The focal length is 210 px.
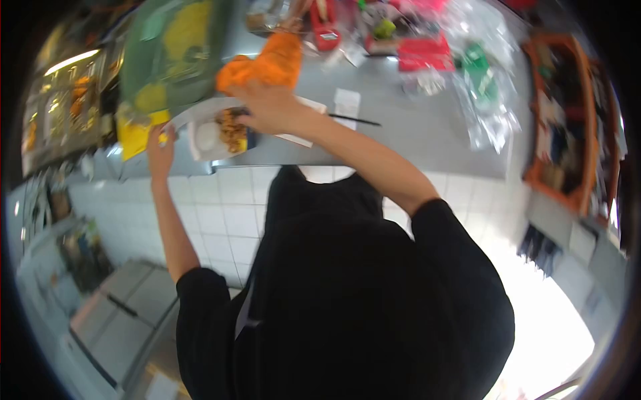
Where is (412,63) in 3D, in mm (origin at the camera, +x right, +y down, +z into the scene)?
(241, -370, 398)

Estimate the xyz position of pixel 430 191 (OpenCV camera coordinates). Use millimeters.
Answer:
(186, -22, 307)

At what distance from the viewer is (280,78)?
0.43 metres

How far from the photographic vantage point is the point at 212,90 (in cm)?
42.7

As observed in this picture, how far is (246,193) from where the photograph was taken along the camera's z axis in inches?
59.62

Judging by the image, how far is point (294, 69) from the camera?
1.443 feet

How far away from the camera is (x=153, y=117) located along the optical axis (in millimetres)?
485

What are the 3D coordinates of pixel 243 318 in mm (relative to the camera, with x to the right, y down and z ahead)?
(-97, 145, 218)

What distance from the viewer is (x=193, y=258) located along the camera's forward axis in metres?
0.38

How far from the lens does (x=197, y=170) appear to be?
60.38 inches

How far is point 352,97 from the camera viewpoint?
0.46 meters

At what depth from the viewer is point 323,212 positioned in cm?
53.1

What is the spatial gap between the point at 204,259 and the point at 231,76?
71.42 inches
